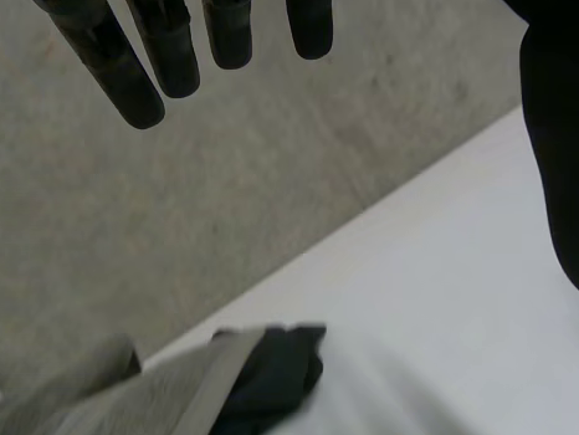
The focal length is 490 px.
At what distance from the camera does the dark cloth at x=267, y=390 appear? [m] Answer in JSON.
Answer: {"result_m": 0.342}
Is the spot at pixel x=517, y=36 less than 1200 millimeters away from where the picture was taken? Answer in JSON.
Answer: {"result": true}
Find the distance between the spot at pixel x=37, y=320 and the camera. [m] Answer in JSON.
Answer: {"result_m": 0.682}
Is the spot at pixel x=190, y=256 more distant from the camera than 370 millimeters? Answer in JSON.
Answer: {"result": true}
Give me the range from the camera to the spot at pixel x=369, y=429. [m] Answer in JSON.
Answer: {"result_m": 0.308}
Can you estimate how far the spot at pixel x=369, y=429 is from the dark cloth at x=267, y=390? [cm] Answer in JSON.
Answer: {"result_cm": 7.7}
